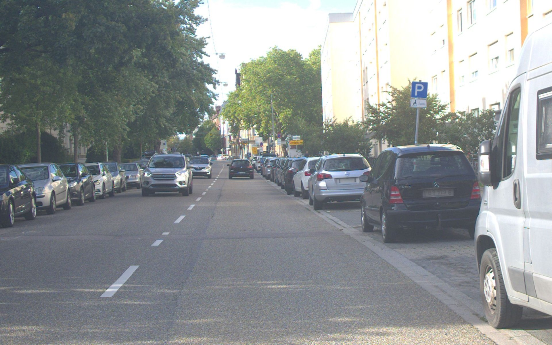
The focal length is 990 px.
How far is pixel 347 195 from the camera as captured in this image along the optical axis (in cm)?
2602

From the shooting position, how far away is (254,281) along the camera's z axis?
1198cm

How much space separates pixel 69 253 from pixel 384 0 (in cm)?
6370

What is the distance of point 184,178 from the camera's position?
38.5m

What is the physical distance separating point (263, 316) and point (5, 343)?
2505mm

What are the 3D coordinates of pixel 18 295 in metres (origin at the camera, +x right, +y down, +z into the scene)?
(-2.78, 1.36, 10.68)

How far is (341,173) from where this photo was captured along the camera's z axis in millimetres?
26143

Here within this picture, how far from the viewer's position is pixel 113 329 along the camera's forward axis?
28.5 feet

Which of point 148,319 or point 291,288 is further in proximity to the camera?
point 291,288

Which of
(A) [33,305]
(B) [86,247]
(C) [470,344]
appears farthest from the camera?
(B) [86,247]

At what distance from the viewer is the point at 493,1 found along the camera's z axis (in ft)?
152

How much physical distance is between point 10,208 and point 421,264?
37.3ft

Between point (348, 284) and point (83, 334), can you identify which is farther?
point (348, 284)

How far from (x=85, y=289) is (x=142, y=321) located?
2292 mm

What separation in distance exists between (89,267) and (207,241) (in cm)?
454

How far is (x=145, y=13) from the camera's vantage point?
36375mm

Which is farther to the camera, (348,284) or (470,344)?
(348,284)

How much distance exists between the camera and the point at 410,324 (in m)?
8.72

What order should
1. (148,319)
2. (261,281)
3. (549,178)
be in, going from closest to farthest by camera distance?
(549,178)
(148,319)
(261,281)

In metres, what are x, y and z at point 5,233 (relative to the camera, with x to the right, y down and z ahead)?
(-5.52, 1.31, 20.18)

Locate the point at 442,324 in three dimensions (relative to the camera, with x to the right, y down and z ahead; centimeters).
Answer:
(150, 138, 877)

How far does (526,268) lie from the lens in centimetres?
733

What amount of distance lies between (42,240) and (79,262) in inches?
150
